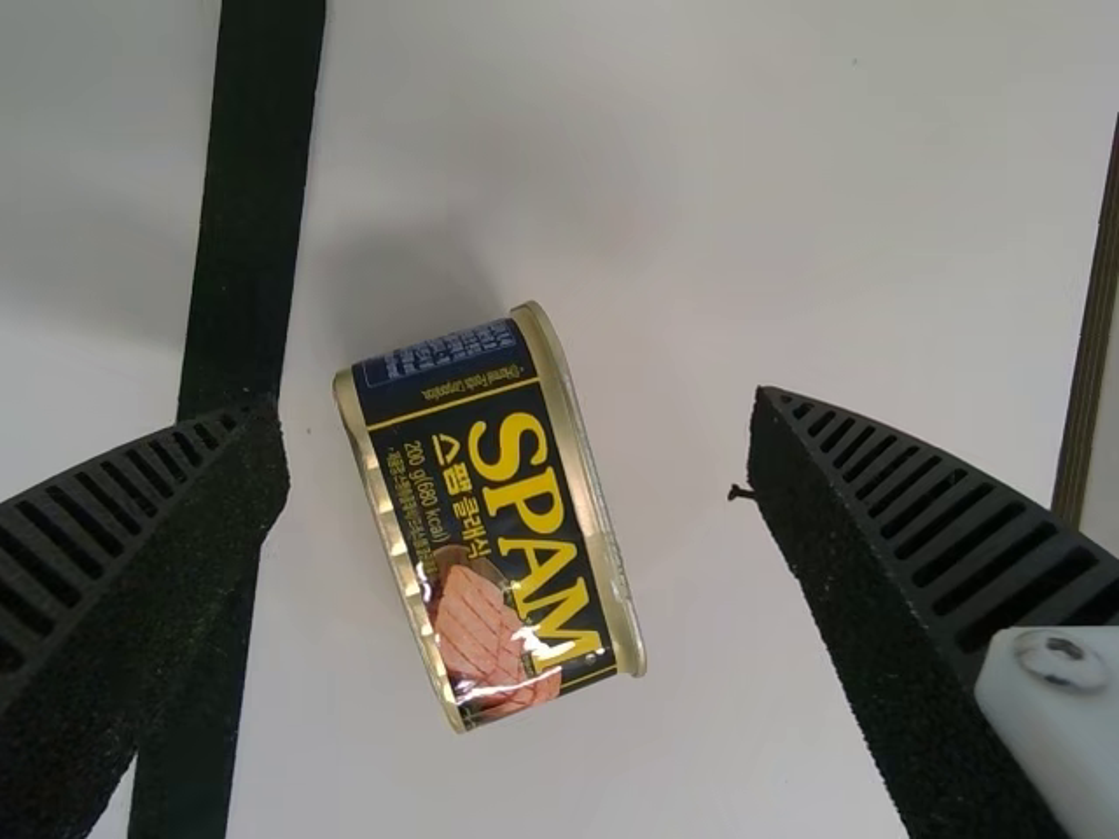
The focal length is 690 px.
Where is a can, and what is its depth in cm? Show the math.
Position in the image: (464, 420)
Edges: (437, 338), (556, 696)
Size in pixels = √((556 - 437)² + (696 - 338)²) = 377 px
Physical size ≈ 7.4 cm
Depth = focal length · physical size / size in pixels = 690 · 7.4 / 377 = 13.5 cm
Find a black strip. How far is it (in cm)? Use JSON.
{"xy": [270, 42], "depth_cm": 17.1}
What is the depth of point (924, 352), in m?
0.241
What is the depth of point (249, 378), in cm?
17.9
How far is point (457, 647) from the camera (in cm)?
13.0
